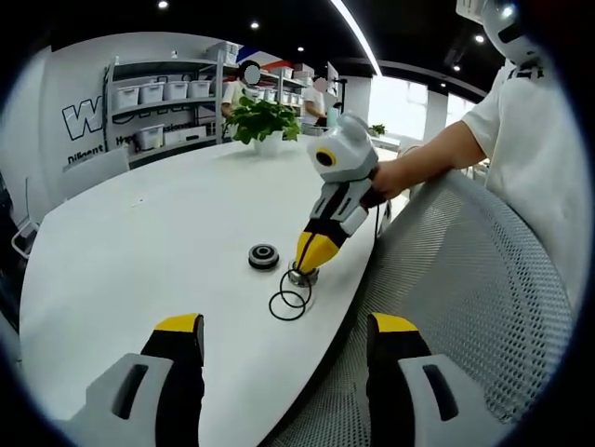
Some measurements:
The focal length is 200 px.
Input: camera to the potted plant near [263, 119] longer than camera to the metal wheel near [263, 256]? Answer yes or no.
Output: yes
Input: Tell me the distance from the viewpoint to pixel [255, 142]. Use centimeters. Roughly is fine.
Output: 91 centimeters
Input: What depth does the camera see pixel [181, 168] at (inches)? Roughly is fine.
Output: 29 inches
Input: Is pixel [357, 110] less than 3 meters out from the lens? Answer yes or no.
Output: no
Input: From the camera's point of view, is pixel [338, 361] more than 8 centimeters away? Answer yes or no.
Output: yes
